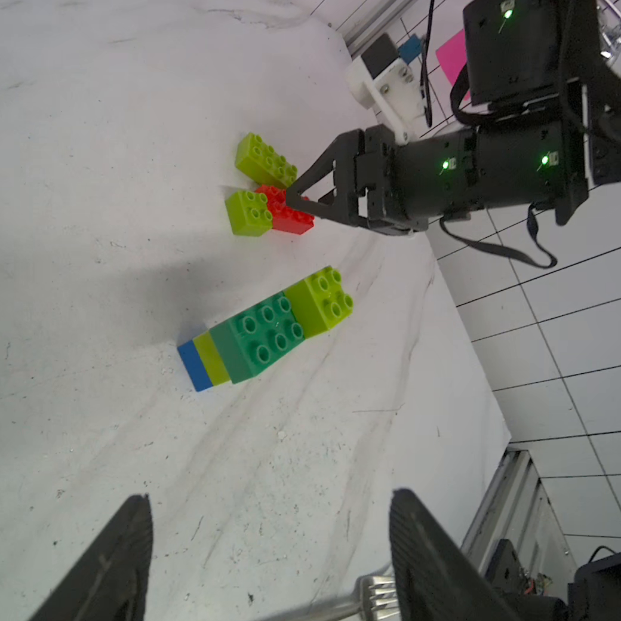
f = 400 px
<question>fingertips—the lime square at 265,335 distance?</question>
<answer>Close to 5.4 in.</answer>
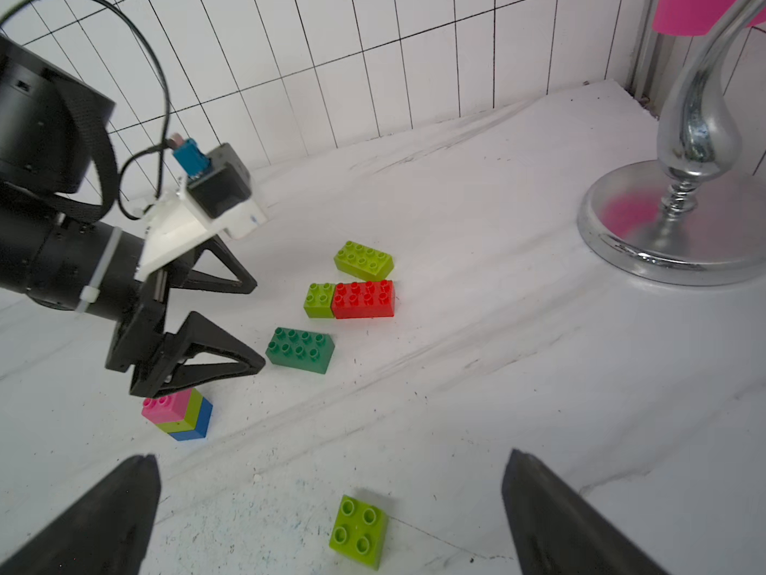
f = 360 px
<question>fingertips—the lone lime brick at 358,530 distance?</question>
<answer>Close to 7.8 in.</answer>
